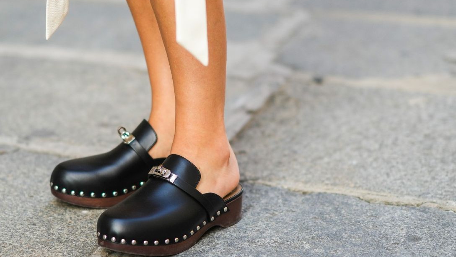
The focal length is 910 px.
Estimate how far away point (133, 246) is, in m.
1.305
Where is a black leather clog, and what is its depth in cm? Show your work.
Location: (167, 212)
Edges: (97, 236), (241, 187)
Span in pixels = sqrt((241 - 97)^2 + (236 - 187)^2) = 152 px
True span: about 22.2 cm
Distance = focal length * true span / span in pixels = 910 * 22.2 / 152 = 132.9 cm
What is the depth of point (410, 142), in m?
1.679
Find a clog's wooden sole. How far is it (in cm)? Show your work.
Location: (190, 240)
Edges: (101, 245), (241, 210)
Span in pixels = sqrt((241 - 101)^2 + (245 - 210)^2) = 144 px
True span: about 21.3 cm
Distance = focal length * true span / span in pixels = 910 * 21.3 / 144 = 134.6 cm
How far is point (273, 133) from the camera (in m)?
1.761
